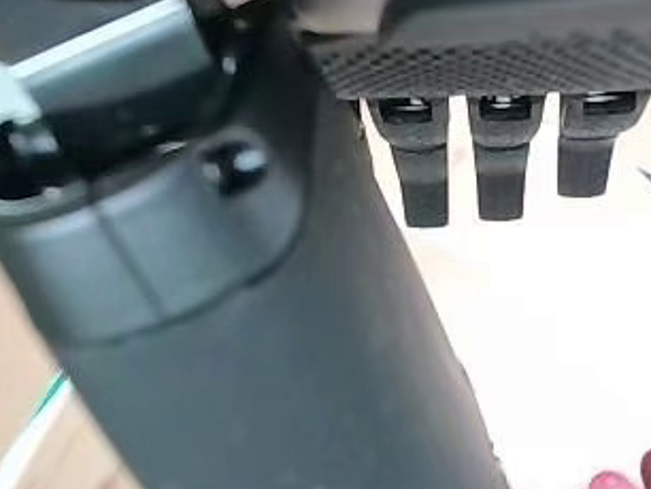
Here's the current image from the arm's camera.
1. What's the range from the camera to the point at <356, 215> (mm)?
68
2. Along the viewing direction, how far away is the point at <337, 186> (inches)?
2.6
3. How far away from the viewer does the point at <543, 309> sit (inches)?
10.1
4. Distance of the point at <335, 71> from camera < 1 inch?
No
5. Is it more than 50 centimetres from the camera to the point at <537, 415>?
No
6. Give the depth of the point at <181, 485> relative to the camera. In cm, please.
6.8
